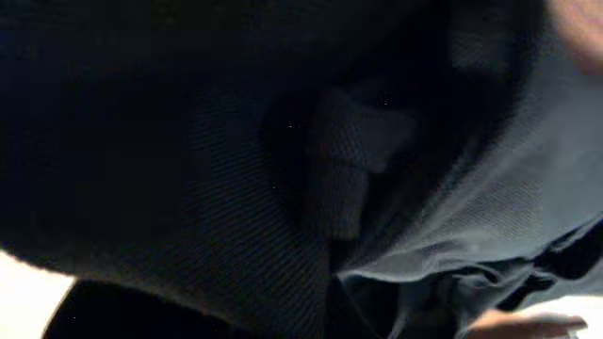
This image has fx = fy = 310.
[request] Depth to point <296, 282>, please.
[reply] around 6.5 cm
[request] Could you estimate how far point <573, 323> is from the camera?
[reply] around 49.2 cm
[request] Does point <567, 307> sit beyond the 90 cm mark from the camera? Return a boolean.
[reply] false
